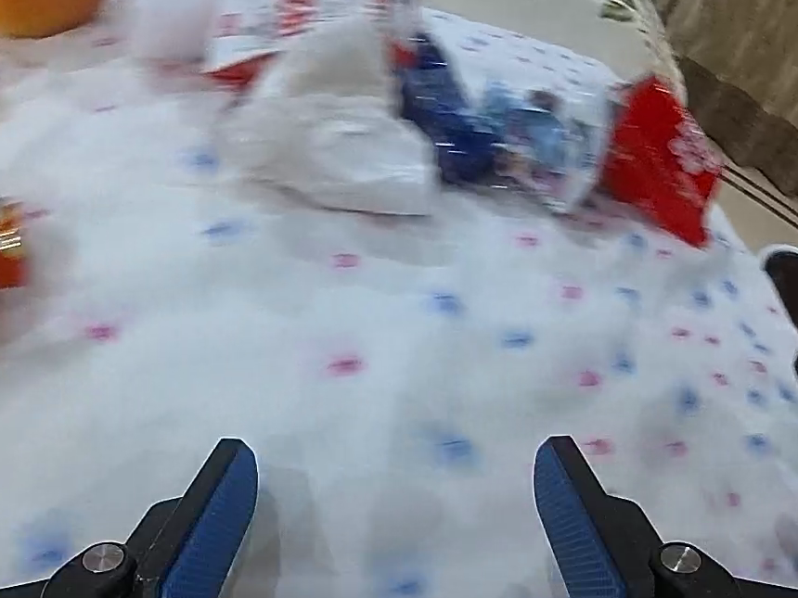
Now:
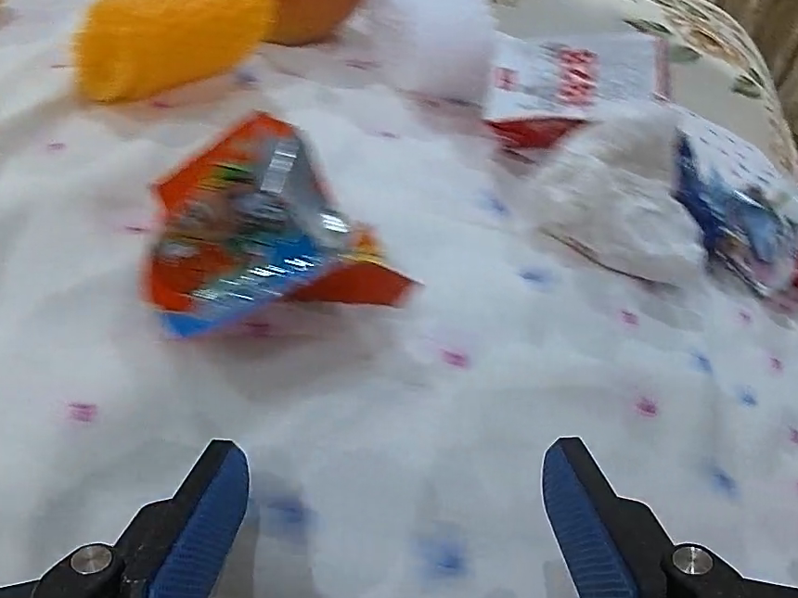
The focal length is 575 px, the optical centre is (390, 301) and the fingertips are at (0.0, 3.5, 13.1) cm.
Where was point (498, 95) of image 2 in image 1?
[219, 44]
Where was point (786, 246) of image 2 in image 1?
[576, 151]
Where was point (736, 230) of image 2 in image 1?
[516, 143]
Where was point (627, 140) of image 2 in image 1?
[311, 59]
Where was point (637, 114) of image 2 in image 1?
[330, 28]
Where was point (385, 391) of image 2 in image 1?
[14, 374]
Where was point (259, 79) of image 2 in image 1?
out of view
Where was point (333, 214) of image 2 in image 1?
out of view
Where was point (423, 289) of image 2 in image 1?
[83, 263]
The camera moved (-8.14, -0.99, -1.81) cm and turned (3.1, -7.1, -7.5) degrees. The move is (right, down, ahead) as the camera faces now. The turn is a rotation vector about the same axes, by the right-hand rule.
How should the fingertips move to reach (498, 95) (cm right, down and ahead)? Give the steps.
In image 1: (219, 44)
Lens distortion: too large to triangulate
Depth by eye ≈ 25.4 cm
Right of the camera ≈ 5.1 cm
Down from the camera ≈ -9.6 cm
From the fingertips = (right, down, depth) - fingertips = (5.1, -9.6, 25.4) - (0.0, 3.5, 13.1) = (5.1, -13.1, 12.3) cm
Between the fingers? no
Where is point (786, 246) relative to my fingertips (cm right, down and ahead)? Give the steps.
In image 1: (576, 151)
Lens distortion: too large to triangulate
Depth by eye ≈ 22.4 cm
Right of the camera ≈ 18.7 cm
Down from the camera ≈ -2.6 cm
From the fingertips = (right, down, depth) - fingertips = (18.7, -2.6, 22.4) - (0.0, 3.5, 13.1) = (18.7, -6.1, 9.3) cm
Between the fingers? no
